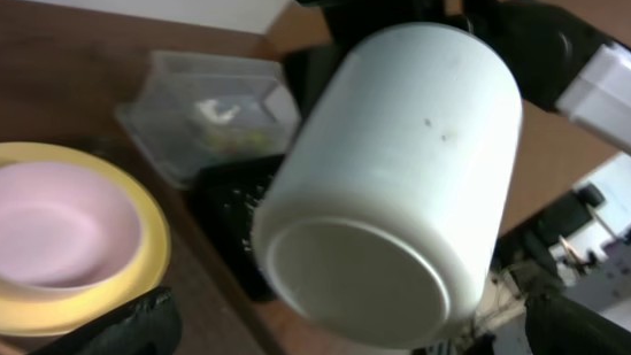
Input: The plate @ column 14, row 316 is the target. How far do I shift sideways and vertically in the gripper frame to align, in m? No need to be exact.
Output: It's 0.24 m to the left and 0.13 m down in the gripper's frame.
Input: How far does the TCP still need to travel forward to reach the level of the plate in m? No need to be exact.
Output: The plate: 0.12 m.
